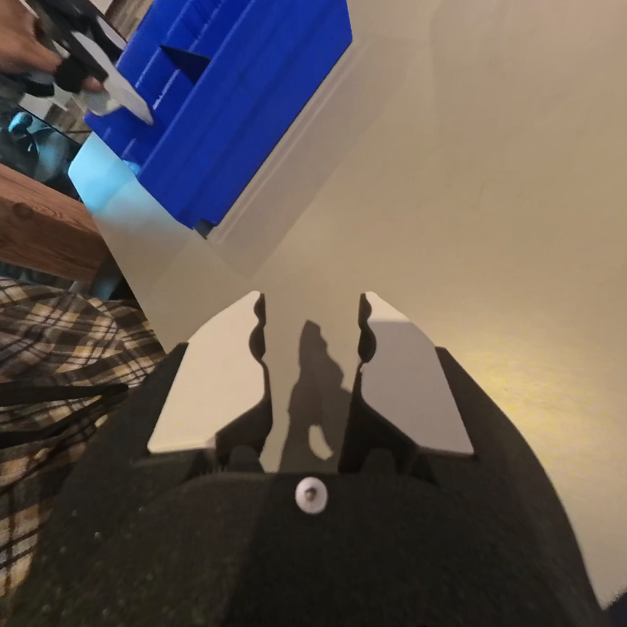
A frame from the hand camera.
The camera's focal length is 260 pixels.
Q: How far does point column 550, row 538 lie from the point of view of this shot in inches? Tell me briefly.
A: Roughly 1.9 inches from the viewpoint.
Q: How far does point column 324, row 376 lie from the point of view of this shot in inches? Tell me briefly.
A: Roughly 8.8 inches from the viewpoint.
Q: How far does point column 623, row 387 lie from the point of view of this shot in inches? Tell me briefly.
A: Roughly 5.8 inches from the viewpoint.
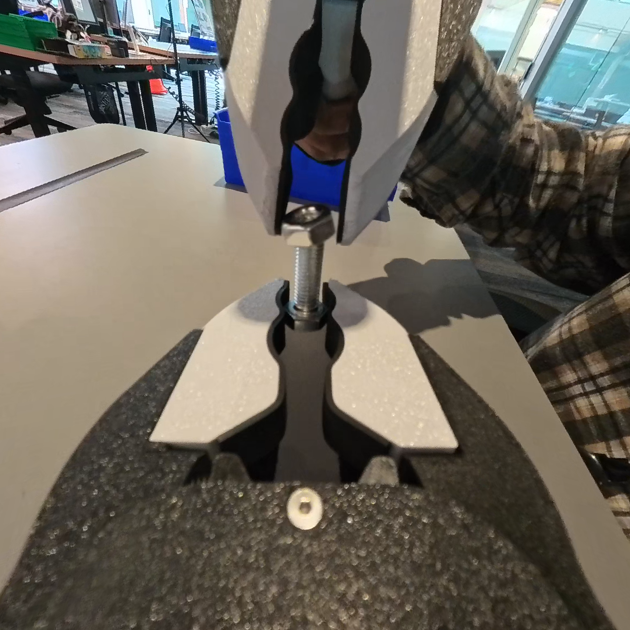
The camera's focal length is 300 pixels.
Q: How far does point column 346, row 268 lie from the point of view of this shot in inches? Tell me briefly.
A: Roughly 14.0 inches from the viewpoint.
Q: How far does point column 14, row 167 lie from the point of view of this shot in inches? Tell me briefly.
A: Roughly 16.2 inches from the viewpoint.
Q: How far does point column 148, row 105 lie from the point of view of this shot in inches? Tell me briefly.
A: Roughly 106.9 inches from the viewpoint.
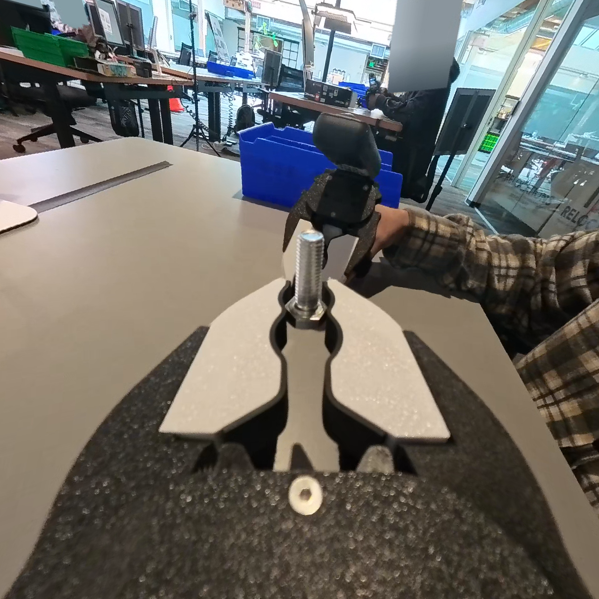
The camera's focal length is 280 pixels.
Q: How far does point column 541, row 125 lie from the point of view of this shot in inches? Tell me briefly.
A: Roughly 121.0 inches from the viewpoint.
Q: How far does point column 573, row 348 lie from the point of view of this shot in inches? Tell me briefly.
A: Roughly 10.8 inches from the viewpoint.
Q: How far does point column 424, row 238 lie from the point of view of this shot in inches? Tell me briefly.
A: Roughly 13.8 inches from the viewpoint.
